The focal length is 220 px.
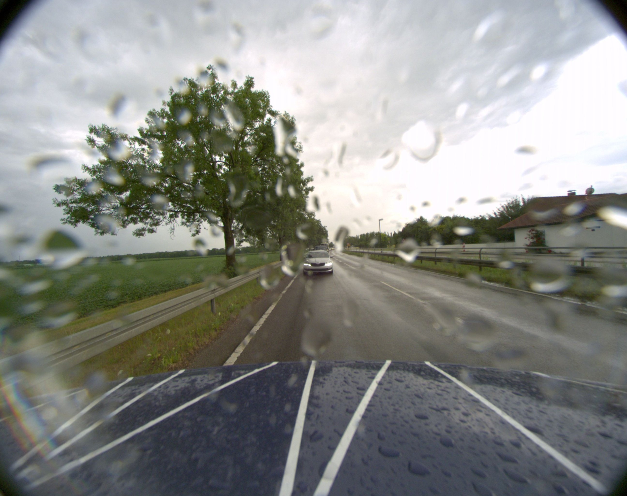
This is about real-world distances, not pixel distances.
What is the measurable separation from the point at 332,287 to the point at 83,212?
38.0 ft

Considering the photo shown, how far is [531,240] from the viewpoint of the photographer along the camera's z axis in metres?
22.4

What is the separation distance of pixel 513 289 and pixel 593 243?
748 inches

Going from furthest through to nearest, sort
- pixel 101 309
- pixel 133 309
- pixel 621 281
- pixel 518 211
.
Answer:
pixel 518 211
pixel 101 309
pixel 133 309
pixel 621 281

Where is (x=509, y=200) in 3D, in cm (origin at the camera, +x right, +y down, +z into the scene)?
(2597, -662, 2944)

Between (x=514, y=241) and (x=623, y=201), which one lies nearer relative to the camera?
(x=623, y=201)

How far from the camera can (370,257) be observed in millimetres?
29997

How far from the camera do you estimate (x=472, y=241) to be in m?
28.6

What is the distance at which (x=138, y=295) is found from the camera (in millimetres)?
14687

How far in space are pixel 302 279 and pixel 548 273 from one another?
9443 millimetres

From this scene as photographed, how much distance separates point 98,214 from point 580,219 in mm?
33637

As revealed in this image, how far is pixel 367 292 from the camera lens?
7.93 m

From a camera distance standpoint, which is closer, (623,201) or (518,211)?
(623,201)

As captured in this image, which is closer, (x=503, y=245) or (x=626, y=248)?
(x=626, y=248)

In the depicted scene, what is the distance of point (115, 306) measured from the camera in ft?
40.2

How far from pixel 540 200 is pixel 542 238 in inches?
402

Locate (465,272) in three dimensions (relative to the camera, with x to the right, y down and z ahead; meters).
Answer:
(7.31, 1.06, 10.64)

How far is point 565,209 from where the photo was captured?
21.2 m

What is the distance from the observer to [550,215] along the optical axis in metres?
21.6

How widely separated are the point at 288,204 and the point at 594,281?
54.7 ft

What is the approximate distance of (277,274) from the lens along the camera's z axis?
13254mm

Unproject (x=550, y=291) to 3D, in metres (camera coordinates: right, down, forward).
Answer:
(7.17, 1.24, 6.68)

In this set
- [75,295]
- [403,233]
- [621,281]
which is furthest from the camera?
[403,233]
